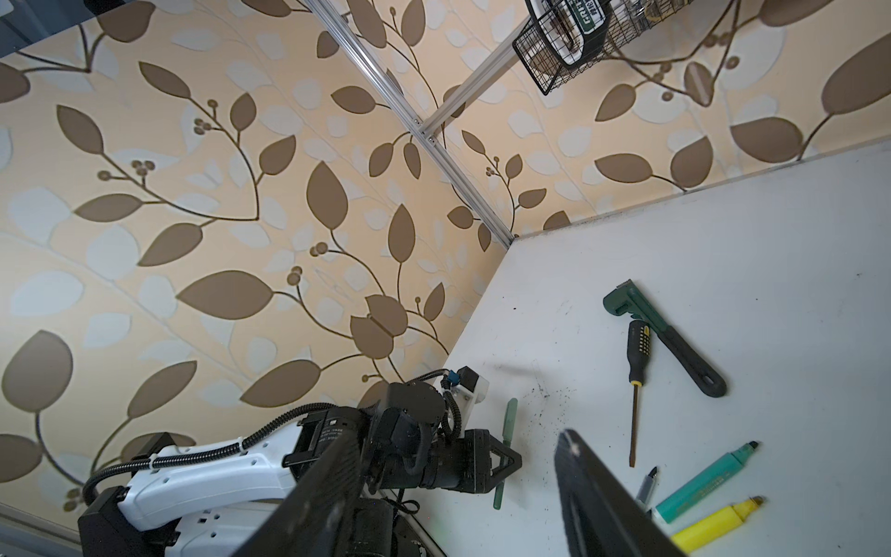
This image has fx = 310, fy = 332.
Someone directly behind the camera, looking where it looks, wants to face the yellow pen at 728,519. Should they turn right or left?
right

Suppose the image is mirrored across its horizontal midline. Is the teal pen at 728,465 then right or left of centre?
right

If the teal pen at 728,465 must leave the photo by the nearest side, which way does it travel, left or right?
right

